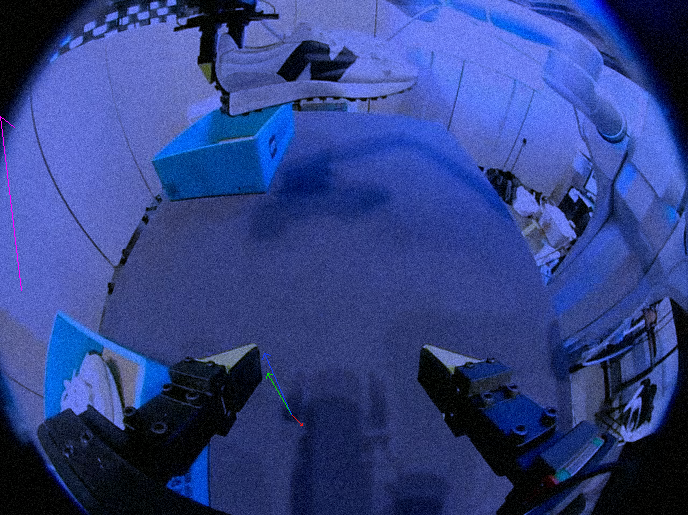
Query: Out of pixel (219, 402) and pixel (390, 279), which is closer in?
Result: Pixel (219, 402).
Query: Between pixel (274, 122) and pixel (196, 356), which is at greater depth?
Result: Pixel (274, 122).
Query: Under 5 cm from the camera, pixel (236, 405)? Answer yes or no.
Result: No.
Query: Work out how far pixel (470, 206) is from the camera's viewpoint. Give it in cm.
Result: 49.6 cm.
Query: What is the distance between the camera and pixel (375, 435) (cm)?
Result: 22.3 cm.
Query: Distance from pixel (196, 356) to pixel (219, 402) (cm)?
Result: 28.7 cm.
